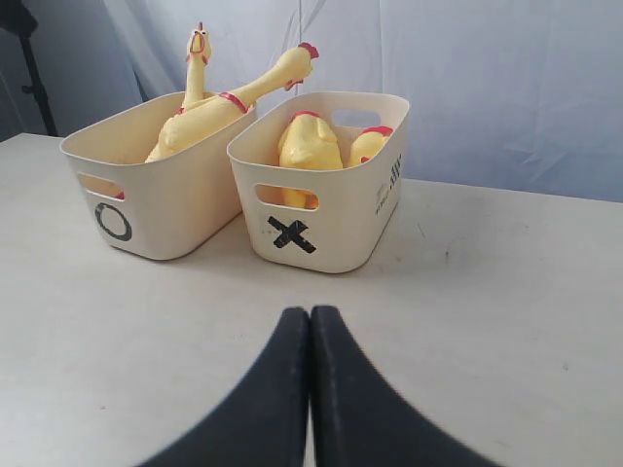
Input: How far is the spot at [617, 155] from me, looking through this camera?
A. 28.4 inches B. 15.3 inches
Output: A
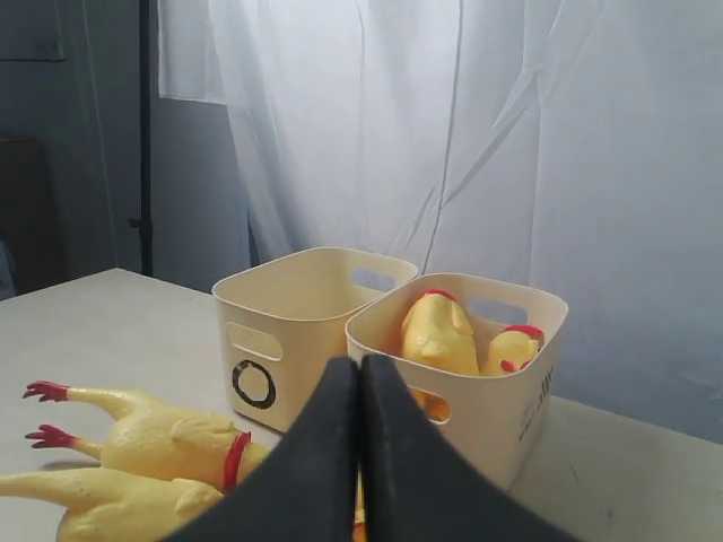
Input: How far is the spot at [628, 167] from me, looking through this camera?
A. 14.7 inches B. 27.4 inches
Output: B
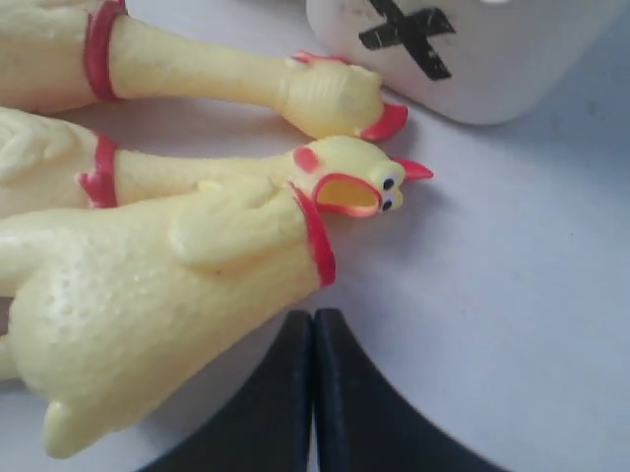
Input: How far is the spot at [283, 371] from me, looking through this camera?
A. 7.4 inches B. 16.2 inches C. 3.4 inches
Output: C
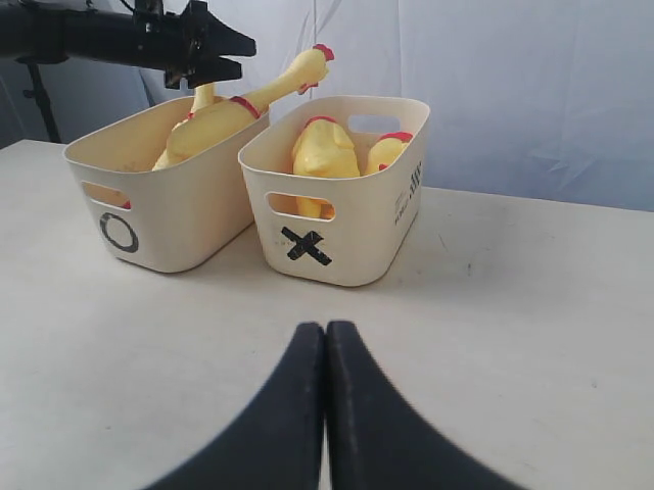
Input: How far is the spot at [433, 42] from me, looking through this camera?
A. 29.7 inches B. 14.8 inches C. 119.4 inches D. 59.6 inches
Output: A
